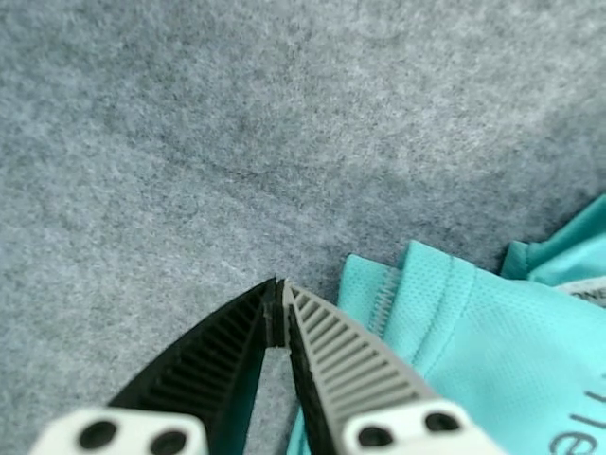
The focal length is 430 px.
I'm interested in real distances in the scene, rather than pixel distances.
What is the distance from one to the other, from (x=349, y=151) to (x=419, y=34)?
0.040 metres

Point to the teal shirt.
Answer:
(473, 322)

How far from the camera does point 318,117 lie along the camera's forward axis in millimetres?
136

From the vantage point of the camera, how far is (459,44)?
131 mm

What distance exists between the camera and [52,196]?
0.472 feet

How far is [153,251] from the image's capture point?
0.487 feet

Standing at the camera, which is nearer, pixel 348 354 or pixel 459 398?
pixel 348 354

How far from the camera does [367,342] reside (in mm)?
96

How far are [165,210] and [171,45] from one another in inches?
2.03

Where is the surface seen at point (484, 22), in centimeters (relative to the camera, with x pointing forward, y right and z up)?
(12.9, 5.6, 6.0)

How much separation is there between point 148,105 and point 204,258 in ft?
0.173

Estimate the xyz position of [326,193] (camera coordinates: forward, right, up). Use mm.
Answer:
(143, 10, 10)

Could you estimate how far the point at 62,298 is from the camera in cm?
15.4

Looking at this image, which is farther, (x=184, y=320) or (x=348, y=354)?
(x=184, y=320)

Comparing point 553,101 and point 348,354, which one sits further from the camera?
point 553,101

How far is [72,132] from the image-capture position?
0.138m

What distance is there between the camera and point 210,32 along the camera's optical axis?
0.425 ft

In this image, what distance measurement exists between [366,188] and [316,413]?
0.078 m
